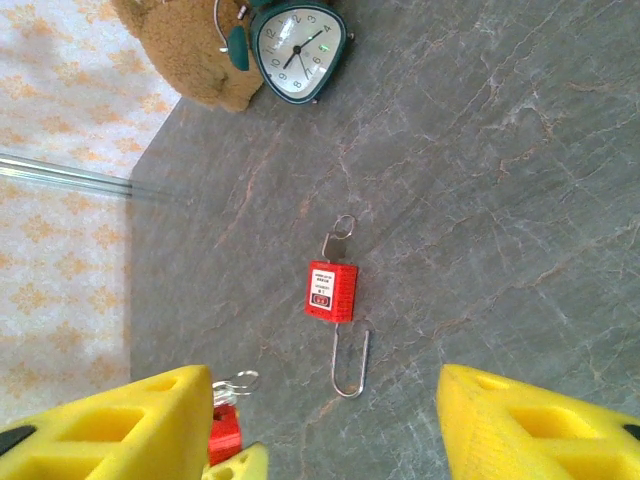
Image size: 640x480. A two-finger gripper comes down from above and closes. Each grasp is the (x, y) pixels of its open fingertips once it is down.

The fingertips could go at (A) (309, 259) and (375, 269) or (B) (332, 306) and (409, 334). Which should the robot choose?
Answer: A

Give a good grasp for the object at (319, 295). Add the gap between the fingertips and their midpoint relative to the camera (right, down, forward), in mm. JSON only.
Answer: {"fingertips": [[310, 254], [374, 309]], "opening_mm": 90, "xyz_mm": [13, 35, 324]}

